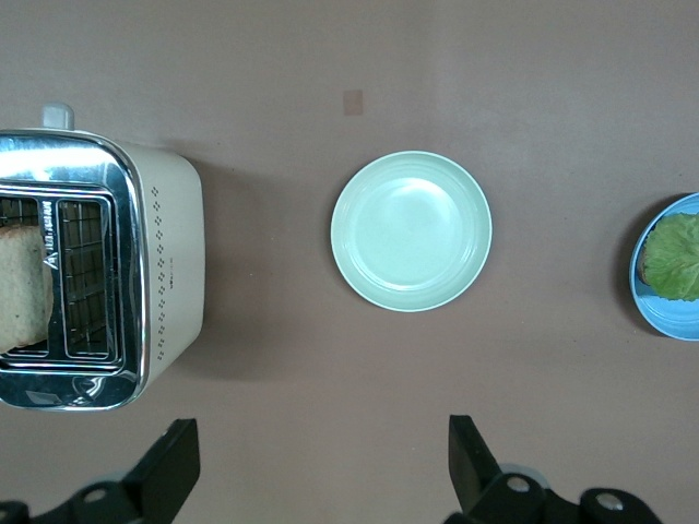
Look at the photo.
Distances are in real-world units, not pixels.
Operator: How far is it from pixel (x=105, y=206) over to pixel (x=599, y=452)?
Robot: From pixel (x=105, y=206) to pixel (x=599, y=452) it is 69.7 centimetres.
Operator: How much more distant from the viewpoint is pixel (x=599, y=452) than pixel (x=106, y=300)?
Robot: How much farther pixel (x=599, y=452) is than pixel (x=106, y=300) from the camera: 24.2 centimetres.
Operator: Which is farther out, pixel (x=588, y=439) or pixel (x=66, y=200)?
Robot: For pixel (x=588, y=439) versus pixel (x=66, y=200), the deeper object is pixel (x=588, y=439).
Operator: More than 30 centimetres between the camera and pixel (x=153, y=435)?
Robot: Yes
Operator: For this image, determine the depth of pixel (x=643, y=378).
Robot: Along the camera's viewing axis, pixel (x=643, y=378) is 59.0 centimetres out.
Operator: Please report the distance between the lens and pixel (x=105, y=206).
Robot: The depth of pixel (x=105, y=206) is 35.1 centimetres.
